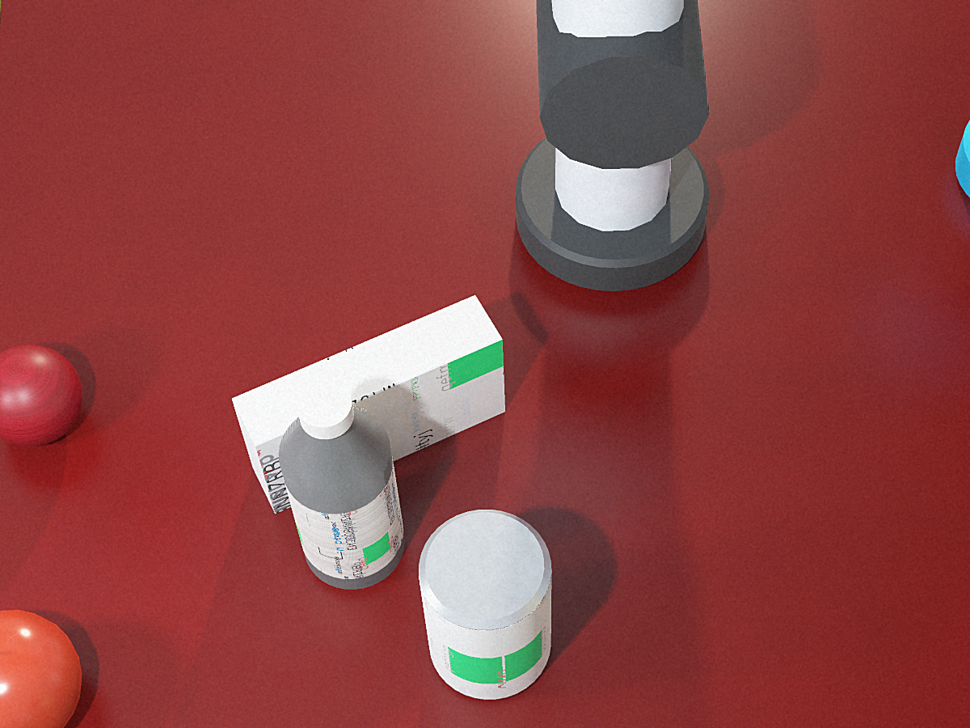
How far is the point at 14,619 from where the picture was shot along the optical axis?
0.934 meters

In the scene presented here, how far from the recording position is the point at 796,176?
46.59 inches

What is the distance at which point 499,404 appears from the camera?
3.511 ft

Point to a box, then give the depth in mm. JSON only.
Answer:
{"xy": [393, 382], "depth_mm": 993}

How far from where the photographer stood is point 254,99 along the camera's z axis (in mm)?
1241

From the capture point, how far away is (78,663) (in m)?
0.952

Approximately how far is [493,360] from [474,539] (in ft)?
0.504

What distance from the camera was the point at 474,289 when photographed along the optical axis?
1.137m

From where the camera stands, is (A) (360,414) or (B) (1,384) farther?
(B) (1,384)

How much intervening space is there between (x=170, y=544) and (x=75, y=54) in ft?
1.464

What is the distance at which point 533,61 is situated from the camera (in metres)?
1.254

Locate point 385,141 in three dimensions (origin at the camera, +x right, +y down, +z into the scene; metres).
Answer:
(-0.074, -0.166, 1.214)

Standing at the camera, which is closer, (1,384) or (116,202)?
(1,384)

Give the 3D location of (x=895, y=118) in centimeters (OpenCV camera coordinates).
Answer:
(30.6, -18.3, 121.1)

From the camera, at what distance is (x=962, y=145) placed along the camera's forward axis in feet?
3.804

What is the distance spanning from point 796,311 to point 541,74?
25.8 centimetres

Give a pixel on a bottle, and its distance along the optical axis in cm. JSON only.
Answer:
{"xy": [342, 488], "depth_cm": 91.3}

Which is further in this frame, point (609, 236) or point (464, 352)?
point (609, 236)

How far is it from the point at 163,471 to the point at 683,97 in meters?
0.413
